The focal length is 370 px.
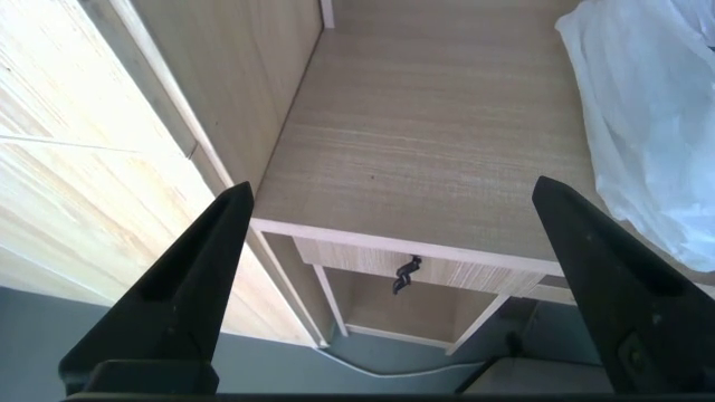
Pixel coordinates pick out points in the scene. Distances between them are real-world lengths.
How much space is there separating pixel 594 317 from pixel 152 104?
0.857 ft

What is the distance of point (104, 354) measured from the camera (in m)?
0.068

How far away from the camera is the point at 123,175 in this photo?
1.038 ft

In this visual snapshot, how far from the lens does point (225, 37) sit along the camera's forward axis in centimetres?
29.0

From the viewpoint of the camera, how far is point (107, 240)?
0.471m

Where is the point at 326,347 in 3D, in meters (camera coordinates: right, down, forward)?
(-0.082, 0.388, 1.006)

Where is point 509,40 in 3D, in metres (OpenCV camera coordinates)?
(0.224, -0.245, 0.521)

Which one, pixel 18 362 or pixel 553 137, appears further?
pixel 18 362

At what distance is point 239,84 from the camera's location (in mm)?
325

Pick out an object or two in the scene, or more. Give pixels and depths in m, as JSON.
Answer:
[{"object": "small dark fitting", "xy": [404, 274], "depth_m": 0.406}]

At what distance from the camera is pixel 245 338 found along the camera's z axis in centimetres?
102.9

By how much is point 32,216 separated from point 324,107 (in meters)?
0.379

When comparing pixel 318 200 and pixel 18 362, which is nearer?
pixel 318 200

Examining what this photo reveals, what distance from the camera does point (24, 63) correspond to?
0.219 metres

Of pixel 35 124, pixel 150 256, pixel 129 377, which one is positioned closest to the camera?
pixel 129 377

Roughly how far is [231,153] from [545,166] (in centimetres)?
33.4

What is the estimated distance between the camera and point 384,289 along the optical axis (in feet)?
3.128

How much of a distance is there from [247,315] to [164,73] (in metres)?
0.578
